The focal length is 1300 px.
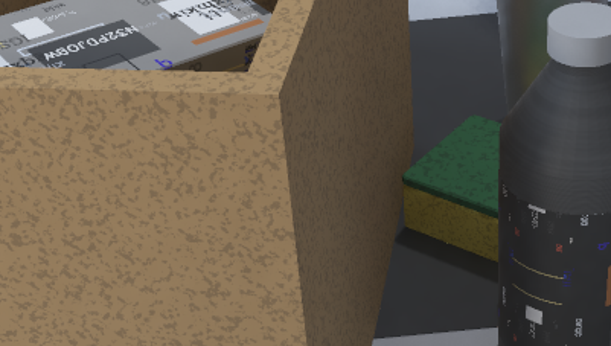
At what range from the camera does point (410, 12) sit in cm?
91.6

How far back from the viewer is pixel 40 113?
1.424 ft

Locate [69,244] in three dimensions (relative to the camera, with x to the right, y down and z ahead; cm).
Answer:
(-8.5, 2.6, 46.6)

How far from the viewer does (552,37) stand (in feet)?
1.704

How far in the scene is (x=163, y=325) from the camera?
0.481 m

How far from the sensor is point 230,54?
533 mm

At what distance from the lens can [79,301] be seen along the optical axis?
0.481m

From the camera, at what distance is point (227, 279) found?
0.462m

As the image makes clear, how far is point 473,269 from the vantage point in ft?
2.224

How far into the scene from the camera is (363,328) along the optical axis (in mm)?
607
